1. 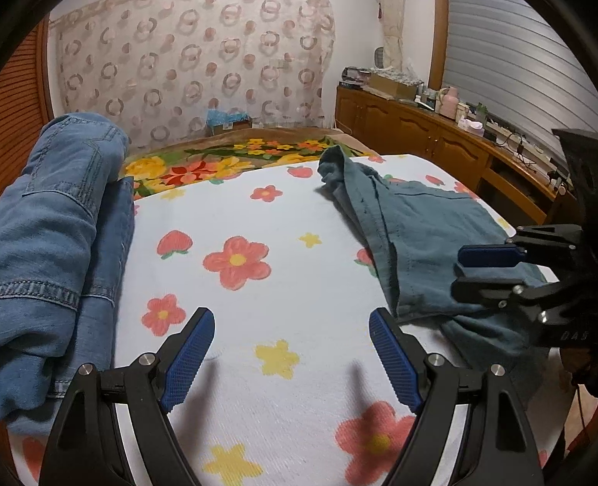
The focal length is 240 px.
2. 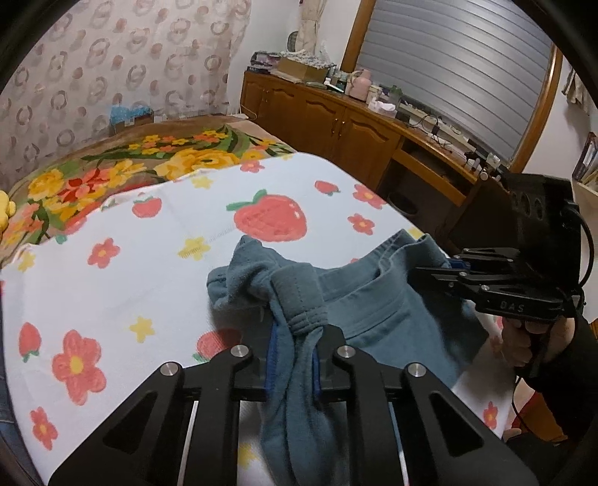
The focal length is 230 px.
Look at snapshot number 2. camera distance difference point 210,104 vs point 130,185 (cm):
89.4
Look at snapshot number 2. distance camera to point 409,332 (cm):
15.6
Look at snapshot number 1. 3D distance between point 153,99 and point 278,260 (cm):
182.0
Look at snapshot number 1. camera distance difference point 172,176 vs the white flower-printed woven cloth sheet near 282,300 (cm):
65.8
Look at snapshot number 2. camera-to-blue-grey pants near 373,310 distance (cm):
14.9
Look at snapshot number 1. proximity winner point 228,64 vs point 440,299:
point 440,299
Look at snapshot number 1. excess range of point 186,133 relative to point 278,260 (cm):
136.3
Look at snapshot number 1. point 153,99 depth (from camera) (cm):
125.1
